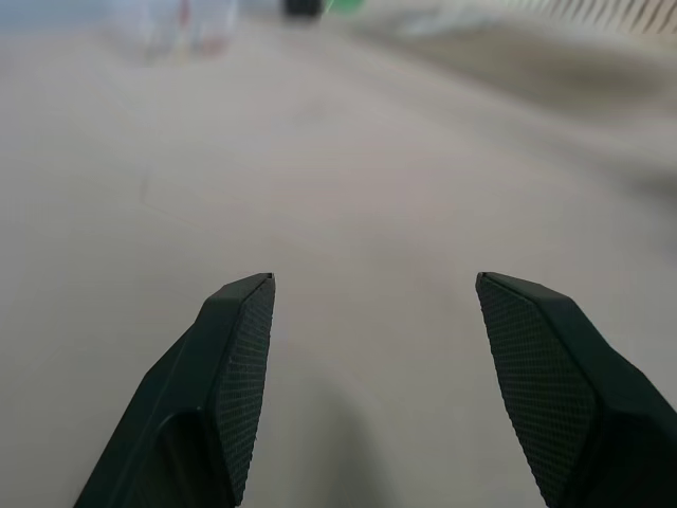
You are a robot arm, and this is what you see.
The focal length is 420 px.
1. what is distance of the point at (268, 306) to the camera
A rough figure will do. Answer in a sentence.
It's 95 millimetres away.
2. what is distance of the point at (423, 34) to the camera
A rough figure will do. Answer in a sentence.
It's 513 millimetres away.
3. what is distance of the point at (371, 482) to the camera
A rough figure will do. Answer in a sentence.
It's 105 millimetres away.
